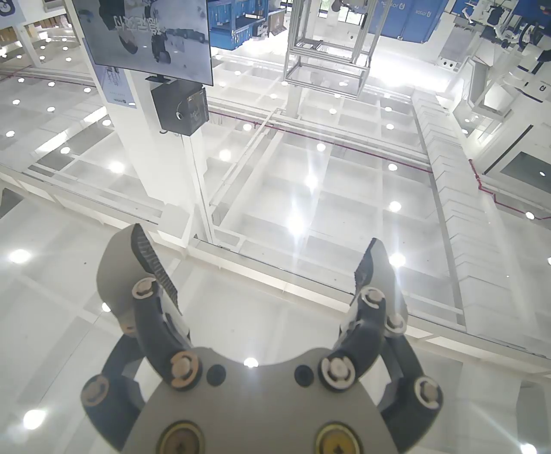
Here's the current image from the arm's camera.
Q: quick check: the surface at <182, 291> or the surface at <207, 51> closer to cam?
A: That's the surface at <207, 51>.
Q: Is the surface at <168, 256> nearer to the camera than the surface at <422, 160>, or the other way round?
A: The surface at <168, 256> is closer to the camera.
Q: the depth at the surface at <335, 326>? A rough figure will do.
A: Around 3.0 meters.
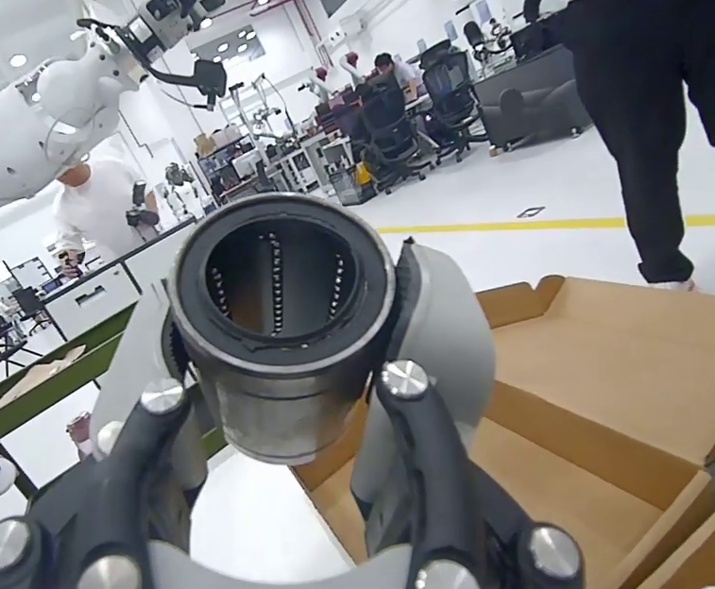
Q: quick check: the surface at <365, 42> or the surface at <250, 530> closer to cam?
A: That's the surface at <250, 530>.
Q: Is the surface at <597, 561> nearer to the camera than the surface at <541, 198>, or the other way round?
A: The surface at <597, 561> is closer to the camera.
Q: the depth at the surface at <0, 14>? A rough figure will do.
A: Around 4.2 meters.
